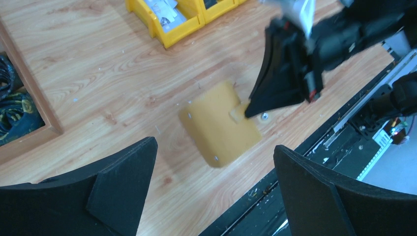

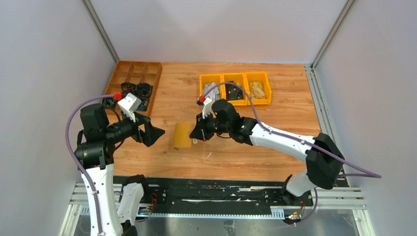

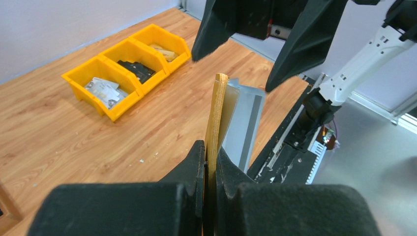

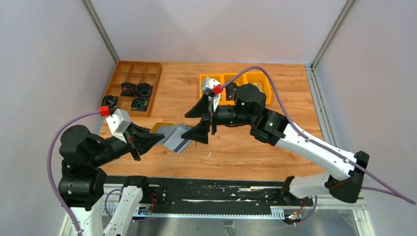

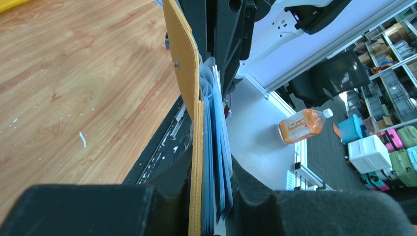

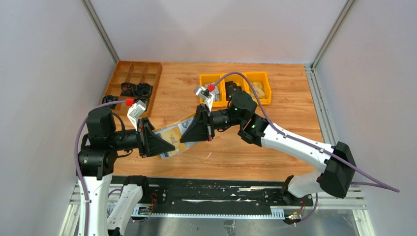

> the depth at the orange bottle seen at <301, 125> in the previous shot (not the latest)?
Its depth is about 31.1 inches.
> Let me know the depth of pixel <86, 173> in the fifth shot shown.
It's roughly 15.5 inches from the lens.
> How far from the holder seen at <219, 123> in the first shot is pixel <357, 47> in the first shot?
I'd say 7.3 inches.
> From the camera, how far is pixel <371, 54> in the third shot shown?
Looks like 17.8 inches.
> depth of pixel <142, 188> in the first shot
5.1 inches from the camera.
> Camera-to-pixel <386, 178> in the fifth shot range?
I'd say 125.3 inches.
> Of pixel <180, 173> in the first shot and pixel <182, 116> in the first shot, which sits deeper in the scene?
My answer is pixel <180, 173> in the first shot.
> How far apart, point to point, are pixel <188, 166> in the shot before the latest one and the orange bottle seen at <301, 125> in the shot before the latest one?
Close to 30.4 inches.
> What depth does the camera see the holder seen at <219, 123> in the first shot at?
Roughly 11.6 inches.
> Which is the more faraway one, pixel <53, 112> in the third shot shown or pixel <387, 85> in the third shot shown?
I think pixel <387, 85> in the third shot shown.
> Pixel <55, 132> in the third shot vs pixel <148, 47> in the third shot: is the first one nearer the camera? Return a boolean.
True
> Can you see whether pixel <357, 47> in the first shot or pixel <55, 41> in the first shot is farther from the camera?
Pixel <55, 41> in the first shot, it's more distant.
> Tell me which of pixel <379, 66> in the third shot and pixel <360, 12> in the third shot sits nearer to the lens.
Pixel <379, 66> in the third shot sits closer.
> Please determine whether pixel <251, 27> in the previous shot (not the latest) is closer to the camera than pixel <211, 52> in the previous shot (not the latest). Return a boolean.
False
